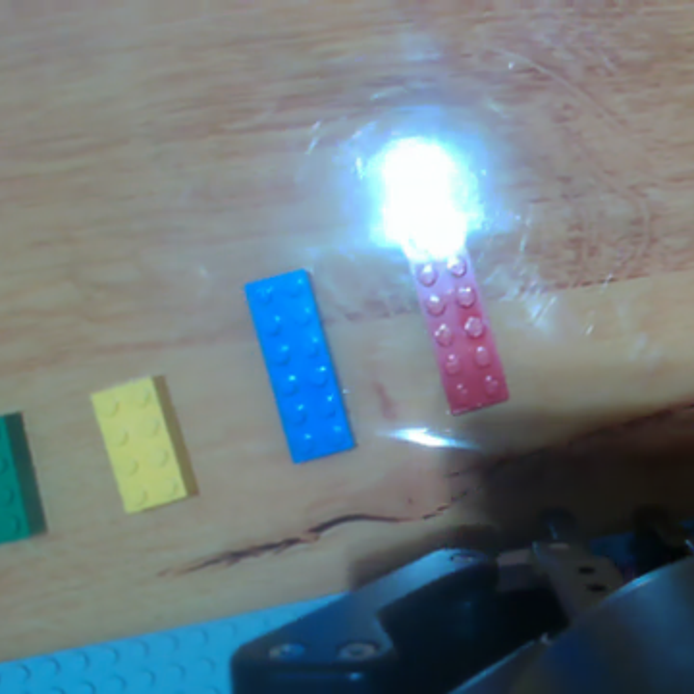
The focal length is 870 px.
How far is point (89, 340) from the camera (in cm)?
23.2
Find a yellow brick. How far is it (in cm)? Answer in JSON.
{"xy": [135, 415], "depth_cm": 22.3}
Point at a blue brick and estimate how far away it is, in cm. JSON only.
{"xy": [290, 336], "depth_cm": 22.4}
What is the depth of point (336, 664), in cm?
10.8
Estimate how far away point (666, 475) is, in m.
0.237
